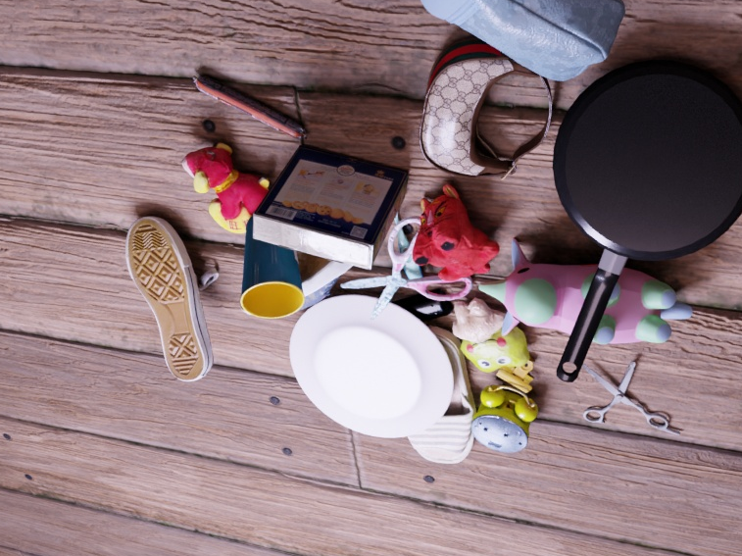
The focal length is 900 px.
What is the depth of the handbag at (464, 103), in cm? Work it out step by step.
Edges: (476, 38), (476, 176)
Real span parallel to the image plane ≈ 14.9 cm
Span in the image = 176 − 38 = 138 px
Distance = focal length × real span ÷ span in the image = 900 × 14.9 ÷ 138 = 97.2 cm
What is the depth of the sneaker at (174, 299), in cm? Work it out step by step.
Edges: (139, 218), (205, 376)
Real span parallel to the image plane ≈ 24.3 cm
Span in the image = √((205 − 139)² + (376 − 218)²) = 171 px
Distance = focal length × real span ÷ span in the image = 900 × 24.3 ÷ 171 = 127.9 cm
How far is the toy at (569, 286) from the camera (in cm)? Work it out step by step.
Edges: (479, 286), (670, 335)
Real span parallel to the image plane ≈ 23.2 cm
Span in the image = √((670 − 479)² + (335 − 286)²) = 197 px
Distance = focal length × real span ÷ span in the image = 900 × 23.2 ÷ 197 = 106.0 cm
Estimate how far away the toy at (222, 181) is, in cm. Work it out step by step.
Edges: (187, 154), (254, 211)
Real span parallel to the image plane ≈ 11.3 cm
Span in the image = √((254 − 187)² + (211 − 154)²) = 88 px
Distance = focal length × real span ÷ span in the image = 900 × 11.3 ÷ 88 = 115.6 cm
